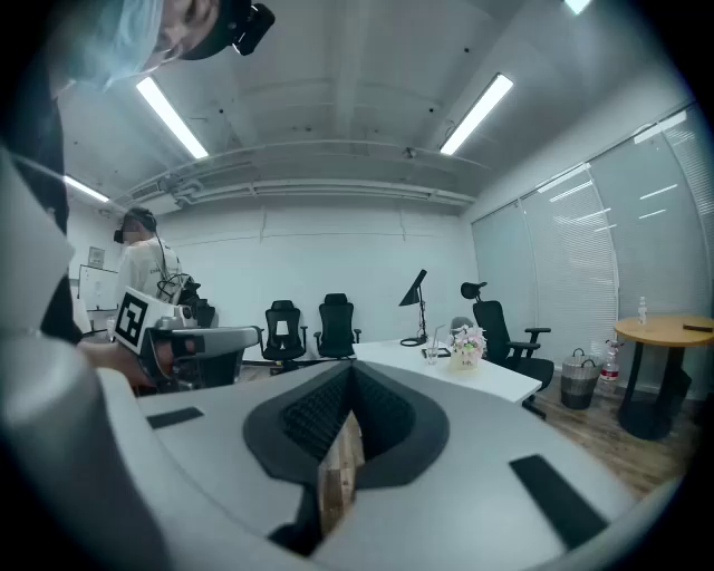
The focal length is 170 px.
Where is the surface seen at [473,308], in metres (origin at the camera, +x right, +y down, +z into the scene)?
(0.986, 0.233, 1.256)

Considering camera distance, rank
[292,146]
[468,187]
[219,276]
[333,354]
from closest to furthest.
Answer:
[333,354], [292,146], [219,276], [468,187]

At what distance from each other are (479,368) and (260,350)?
9.275 ft

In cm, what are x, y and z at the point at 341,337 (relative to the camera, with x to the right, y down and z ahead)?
(-22.4, 82.8, 239.3)

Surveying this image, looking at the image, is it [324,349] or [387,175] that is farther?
[387,175]

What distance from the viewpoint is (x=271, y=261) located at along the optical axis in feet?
8.365

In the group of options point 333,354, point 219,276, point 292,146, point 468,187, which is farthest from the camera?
point 468,187

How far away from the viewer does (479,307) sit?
50.02 inches

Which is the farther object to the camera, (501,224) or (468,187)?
(468,187)

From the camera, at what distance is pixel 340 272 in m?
2.676

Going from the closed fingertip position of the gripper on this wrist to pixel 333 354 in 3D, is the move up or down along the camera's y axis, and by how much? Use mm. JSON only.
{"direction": "down", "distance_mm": 837}

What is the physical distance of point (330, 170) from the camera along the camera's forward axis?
8.735 feet

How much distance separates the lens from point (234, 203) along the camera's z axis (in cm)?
257.3

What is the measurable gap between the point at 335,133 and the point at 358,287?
8.479ft

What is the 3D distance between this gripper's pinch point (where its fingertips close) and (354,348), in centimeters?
105.7

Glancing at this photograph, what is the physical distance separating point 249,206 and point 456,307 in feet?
13.858

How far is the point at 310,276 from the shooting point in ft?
8.559

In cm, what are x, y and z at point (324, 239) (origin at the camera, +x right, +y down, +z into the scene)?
(-54.9, -69.3, 271.6)

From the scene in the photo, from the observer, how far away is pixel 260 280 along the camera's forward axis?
2.481 metres

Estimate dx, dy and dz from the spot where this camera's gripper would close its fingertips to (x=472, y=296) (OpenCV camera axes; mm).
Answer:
(1148, 97, 1372)

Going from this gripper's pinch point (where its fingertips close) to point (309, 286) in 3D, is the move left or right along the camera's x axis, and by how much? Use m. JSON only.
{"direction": "left", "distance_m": 0.741}

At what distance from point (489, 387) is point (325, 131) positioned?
3451 millimetres

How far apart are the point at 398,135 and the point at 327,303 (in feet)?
10.086

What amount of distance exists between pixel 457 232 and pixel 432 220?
24.32 inches

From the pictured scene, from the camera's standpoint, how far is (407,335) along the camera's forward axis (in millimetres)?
2677

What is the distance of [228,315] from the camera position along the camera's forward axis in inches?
91.29
